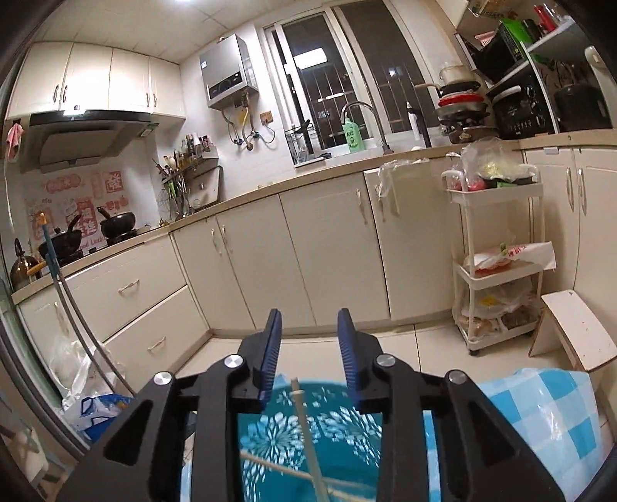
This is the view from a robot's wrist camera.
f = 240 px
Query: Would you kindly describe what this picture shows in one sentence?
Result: A black two-fingered gripper is held above a blue basket with thin sticks in it, in a kitchen with cream cabinets, a stove, a sink under a window and a white trolley.
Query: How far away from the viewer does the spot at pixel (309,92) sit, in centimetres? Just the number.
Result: 139.8
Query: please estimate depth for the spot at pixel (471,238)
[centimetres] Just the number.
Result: 61.6
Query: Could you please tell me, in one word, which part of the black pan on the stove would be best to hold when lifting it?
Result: Handle
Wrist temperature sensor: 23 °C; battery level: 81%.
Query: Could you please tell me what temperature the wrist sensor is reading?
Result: 23 °C
